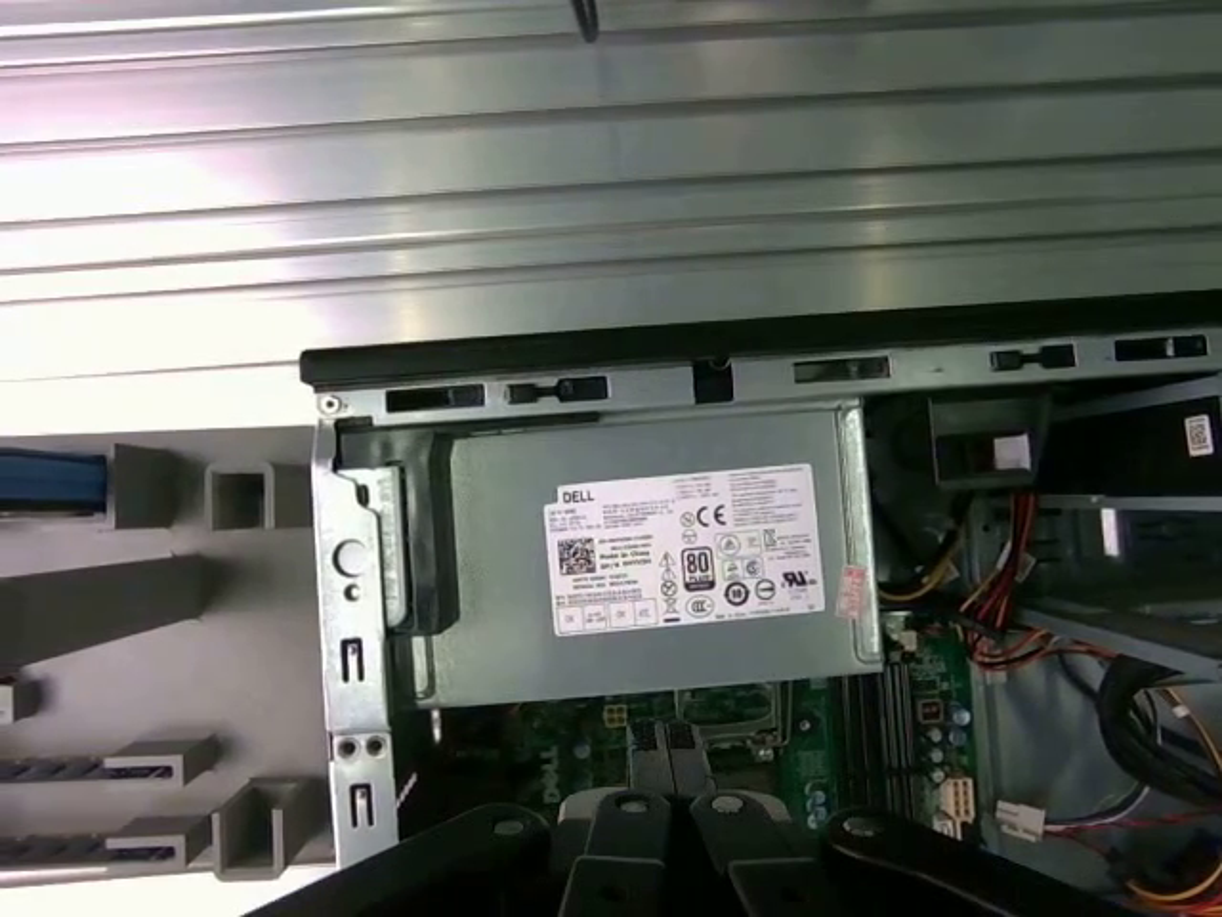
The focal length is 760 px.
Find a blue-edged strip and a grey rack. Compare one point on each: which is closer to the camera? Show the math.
Blue-edged strip: at (41, 482), depth ~ 29.1 cm
Grey rack: at (172, 593), depth ~ 33.8 cm
Depths: 29.1 < 33.8
Closer: blue-edged strip
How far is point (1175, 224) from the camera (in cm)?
38.5
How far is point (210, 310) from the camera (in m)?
0.373
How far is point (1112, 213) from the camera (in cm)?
38.4
